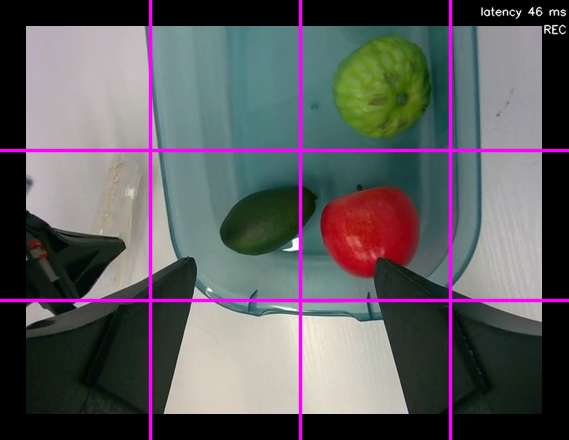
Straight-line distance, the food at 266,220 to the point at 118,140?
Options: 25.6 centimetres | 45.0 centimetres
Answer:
25.6 centimetres
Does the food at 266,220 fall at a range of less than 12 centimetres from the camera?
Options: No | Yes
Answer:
No
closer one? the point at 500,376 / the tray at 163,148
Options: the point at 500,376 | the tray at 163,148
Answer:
the point at 500,376
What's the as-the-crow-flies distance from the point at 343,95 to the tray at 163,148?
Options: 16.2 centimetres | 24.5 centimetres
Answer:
16.2 centimetres
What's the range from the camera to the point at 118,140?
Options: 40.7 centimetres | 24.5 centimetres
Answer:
40.7 centimetres
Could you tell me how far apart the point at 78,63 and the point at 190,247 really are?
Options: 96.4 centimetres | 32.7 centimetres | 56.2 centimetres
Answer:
32.7 centimetres
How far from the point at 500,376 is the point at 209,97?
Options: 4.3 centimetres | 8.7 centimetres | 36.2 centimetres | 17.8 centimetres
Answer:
36.2 centimetres
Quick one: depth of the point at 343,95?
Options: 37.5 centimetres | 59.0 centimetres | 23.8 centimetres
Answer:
23.8 centimetres
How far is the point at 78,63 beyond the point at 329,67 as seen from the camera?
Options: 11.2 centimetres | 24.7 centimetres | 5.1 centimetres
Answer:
11.2 centimetres
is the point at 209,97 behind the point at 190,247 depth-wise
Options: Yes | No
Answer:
Yes
